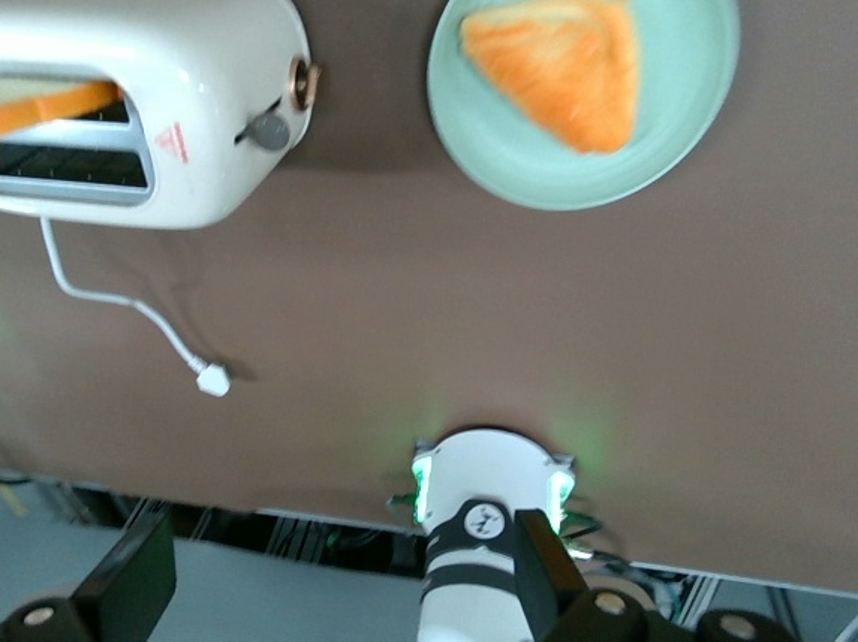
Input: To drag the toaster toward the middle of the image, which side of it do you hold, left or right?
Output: right
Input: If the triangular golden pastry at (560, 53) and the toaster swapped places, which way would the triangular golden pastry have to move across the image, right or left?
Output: left
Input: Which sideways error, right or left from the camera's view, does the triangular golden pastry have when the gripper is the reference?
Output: right
